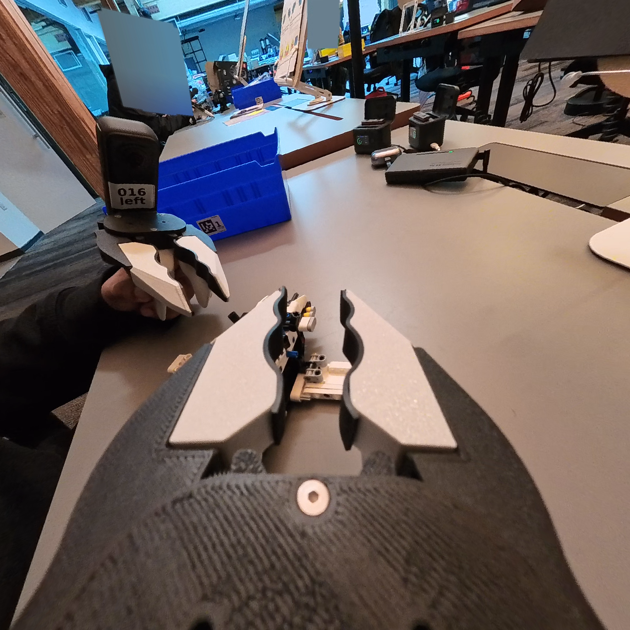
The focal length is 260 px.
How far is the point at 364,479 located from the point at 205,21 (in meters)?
7.278

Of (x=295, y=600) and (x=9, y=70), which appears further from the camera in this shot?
(x=9, y=70)

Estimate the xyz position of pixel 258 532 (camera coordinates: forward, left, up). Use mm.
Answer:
(45, 10, -37)

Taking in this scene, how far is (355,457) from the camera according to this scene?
18.1cm

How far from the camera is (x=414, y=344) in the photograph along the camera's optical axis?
232 millimetres

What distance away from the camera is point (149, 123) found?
162.7 cm

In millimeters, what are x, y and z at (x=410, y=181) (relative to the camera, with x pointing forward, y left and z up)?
(438, -159, 222)

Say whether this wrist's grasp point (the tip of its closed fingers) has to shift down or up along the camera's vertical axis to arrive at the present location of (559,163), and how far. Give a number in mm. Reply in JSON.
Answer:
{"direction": "up", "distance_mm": 203}

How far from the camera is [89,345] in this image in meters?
0.319

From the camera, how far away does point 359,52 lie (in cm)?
122.9

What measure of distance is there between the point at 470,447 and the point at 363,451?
0.028m

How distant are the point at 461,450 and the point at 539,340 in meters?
0.204

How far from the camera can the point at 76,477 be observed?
0.217 metres

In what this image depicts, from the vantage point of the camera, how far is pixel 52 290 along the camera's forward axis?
2254mm

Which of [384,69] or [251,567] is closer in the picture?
[251,567]

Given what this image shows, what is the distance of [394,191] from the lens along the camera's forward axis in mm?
444

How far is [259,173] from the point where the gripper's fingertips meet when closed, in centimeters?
31.8

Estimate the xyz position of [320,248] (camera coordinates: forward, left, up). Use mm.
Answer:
(372, -7, 93)

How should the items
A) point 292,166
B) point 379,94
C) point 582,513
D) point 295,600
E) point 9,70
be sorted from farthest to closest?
1. point 9,70
2. point 292,166
3. point 379,94
4. point 582,513
5. point 295,600

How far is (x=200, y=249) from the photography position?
0.261 metres

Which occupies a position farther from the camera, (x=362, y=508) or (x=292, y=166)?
(x=292, y=166)

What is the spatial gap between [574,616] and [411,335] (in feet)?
0.679

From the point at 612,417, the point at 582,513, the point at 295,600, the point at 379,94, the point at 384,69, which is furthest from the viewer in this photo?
the point at 384,69

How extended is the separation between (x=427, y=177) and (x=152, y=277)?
1.356 feet

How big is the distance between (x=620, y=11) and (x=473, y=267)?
0.197 metres

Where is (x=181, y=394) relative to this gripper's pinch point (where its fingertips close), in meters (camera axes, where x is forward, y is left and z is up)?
(-0.078, 0.038, -0.037)

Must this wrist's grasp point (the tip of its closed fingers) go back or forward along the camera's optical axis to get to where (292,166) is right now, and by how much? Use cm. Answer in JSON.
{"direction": "forward", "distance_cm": 52.5}
